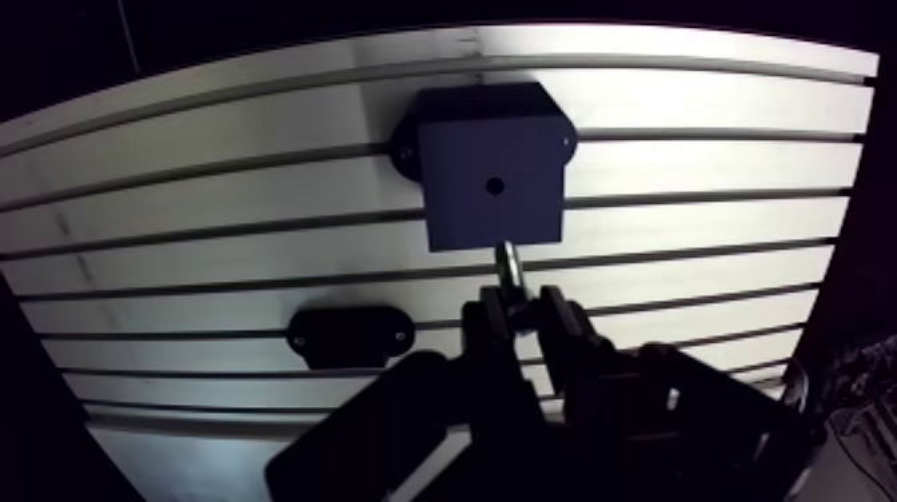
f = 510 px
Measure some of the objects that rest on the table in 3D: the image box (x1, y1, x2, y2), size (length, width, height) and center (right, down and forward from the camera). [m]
1. dark blue box: [410, 83, 577, 251]; [0.090, 0.076, 0.070]; [0.031, -0.055, 0.291] m

